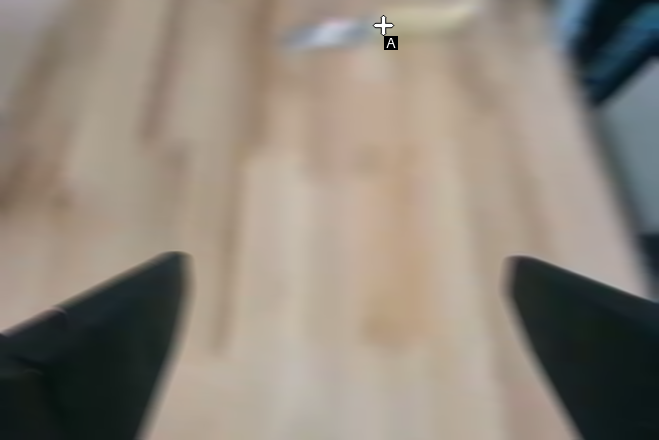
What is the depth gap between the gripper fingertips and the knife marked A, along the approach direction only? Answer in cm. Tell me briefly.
About 39.3 cm.

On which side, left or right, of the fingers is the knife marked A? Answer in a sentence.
The answer is right.

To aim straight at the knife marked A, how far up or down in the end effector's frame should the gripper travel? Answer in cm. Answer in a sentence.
Jog 6.1 cm up.

